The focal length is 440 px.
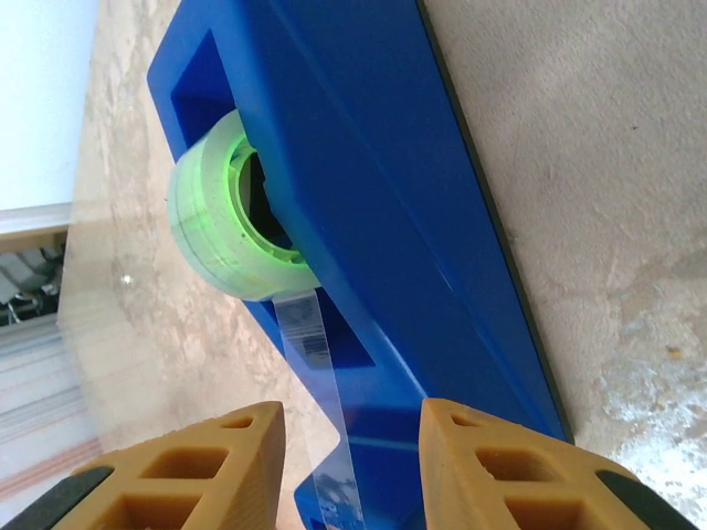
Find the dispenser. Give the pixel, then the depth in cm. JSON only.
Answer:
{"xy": [365, 188], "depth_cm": 10.0}

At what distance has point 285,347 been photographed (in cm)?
11.4

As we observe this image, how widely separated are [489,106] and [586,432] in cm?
10.0

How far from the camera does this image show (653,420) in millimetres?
113

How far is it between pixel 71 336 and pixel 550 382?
2.726 feet

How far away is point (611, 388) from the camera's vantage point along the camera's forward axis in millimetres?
119

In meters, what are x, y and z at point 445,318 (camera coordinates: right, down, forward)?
(0.023, 0.014, 0.107)

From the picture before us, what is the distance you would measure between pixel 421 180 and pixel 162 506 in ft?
0.283

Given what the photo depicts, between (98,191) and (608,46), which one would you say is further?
(98,191)

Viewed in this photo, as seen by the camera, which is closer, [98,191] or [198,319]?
[198,319]

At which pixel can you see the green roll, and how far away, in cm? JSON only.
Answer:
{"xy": [227, 221], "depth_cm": 9.3}

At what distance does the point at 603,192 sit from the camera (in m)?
0.110

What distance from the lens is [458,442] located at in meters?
0.072

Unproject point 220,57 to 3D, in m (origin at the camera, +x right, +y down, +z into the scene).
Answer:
(-0.032, -0.051, 0.107)

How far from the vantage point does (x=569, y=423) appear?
130 mm

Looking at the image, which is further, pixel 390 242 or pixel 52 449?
pixel 52 449

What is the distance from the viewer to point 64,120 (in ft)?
1.626

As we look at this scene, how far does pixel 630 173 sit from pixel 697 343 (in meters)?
0.044

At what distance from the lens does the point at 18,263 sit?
104.67 inches

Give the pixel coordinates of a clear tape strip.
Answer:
[315,364]
